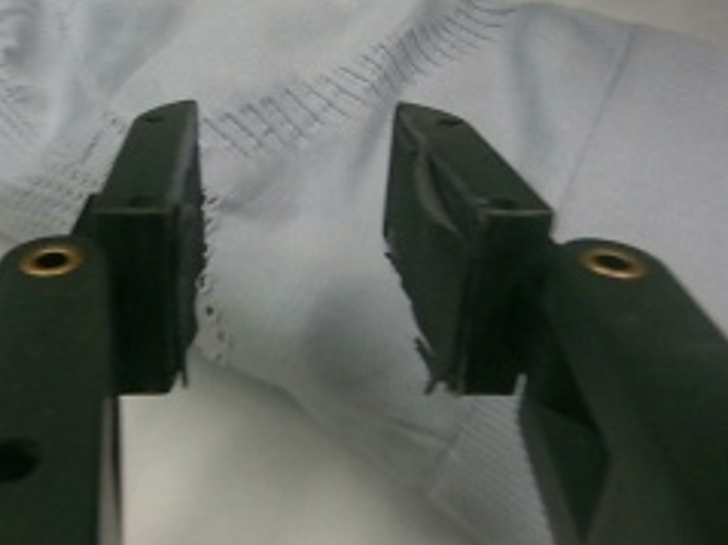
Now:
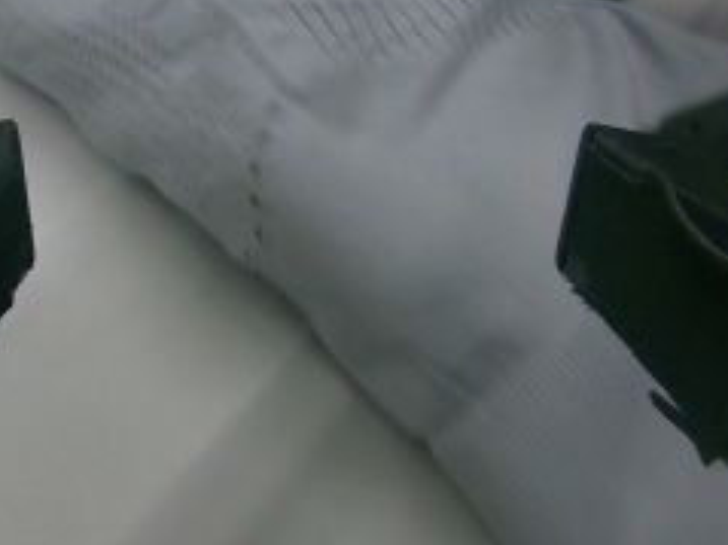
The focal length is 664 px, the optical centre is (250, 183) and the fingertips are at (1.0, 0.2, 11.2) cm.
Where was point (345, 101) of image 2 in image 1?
[277, 193]
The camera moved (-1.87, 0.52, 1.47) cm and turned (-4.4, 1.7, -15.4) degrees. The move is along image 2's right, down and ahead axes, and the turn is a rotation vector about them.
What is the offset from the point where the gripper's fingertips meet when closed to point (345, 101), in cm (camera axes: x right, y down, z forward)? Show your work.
Same point in image 1: (277, 193)
Lens distortion: small
Without the rotation = (277, 193) rotated by (4.4, -1.7, 15.4) degrees = (261, 147)
Disparity in x = 261 − 345 = -84 px
Pixels from centre = 261 − 250 = 11 px
Depth = (focal length × move right − pixels from centre × move ahead) ÷ disparity = (664 × (-1.87) − 11 × 1.47) ÷ (-84) = (-1241.68 − 16.17) ÷ (-84) = -1257.85 ÷ (-84) = 15.0 cm
Right of the camera = (x − centre x) × depth ÷ focal length = (345 − 250) × 15.0 ÷ 664 = 2.1 cm
Down from the camera = (y − centre y) × depth ÷ focal length = (101 − 183) × 15.0 ÷ 664 = -1.9 cm
Offset = (right, down, depth) − fingertips = (2.1, -1.9, 15.0) − (1.0, 0.2, 11.2) = (1.1, -2.1, 3.8) cm
Between the fingers? no
